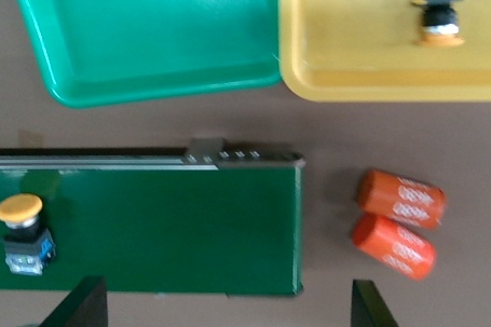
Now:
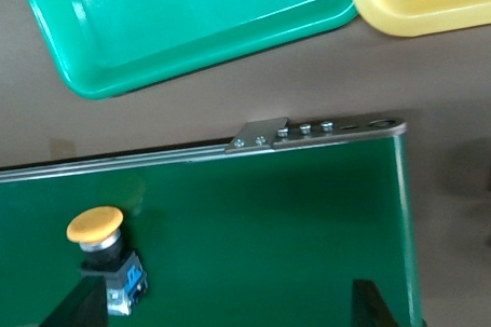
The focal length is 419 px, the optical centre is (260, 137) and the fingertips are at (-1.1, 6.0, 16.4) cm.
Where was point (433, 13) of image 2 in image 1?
[331, 88]
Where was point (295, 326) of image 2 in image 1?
[210, 286]
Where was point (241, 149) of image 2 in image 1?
[193, 164]
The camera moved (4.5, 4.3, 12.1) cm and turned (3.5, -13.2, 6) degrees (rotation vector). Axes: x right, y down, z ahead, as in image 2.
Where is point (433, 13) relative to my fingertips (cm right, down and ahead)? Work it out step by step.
In image 1: (331, 88)
Lens distortion: small
Corrected for the turn = (331, 88) rotated by (-3.5, 13.2, -6) degrees = (431, 99)
Parallax in y = 99 - 13 = 86 px
Pixels from centre = 99 - 137 = -38 px
Depth = (focal length * move down - pixels from centre * move ahead) / parallax = (419 * 4.3 - (-38) * 12.1) / 86 = (1801.7 - (-459.8)) / 86 = 2261.5 / 86 = 26.3 cm
Right of the camera = (x - centre x) * depth / focal length = (433 - 260) * 26.3 / 419 = 10.9 cm
Down from the camera = (y - centre y) * depth / focal length = (13 - 137) * 26.3 / 419 = -7.8 cm
From the fingertips = (right, down, depth) - fingertips = (10.9, -7.8, 26.3) - (-1.1, 6.0, 16.4) = (12.0, -13.8, 9.9) cm
If I closed now, would that point be between the fingertips? no
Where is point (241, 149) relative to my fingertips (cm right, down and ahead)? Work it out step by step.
In image 1: (193, 164)
Lens distortion: small
Corrected for the turn = (193, 164) rotated by (-3.5, 13.2, -6) degrees = (294, 191)
Parallax in x = 294 - 241 = 53 px
Pixels from centre = 294 - 260 = 34 px
Depth = (focal length * move right - pixels from centre * move ahead) / parallax = (419 * 4.5 - 34 * 12.1) / 53 = (1885.5 - 411.4) / 53 = 1474.1 / 53 = 27.8 cm
Right of the camera = (x - centre x) * depth / focal length = (241 - 260) * 27.8 / 419 = -1.3 cm
Down from the camera = (y - centre y) * depth / focal length = (149 - 137) * 27.8 / 419 = 0.8 cm
From the fingertips = (right, down, depth) - fingertips = (-1.3, 0.8, 27.8) - (-1.1, 6.0, 16.4) = (-0.2, -5.2, 11.4) cm
If I closed now, would that point be between the fingertips? no
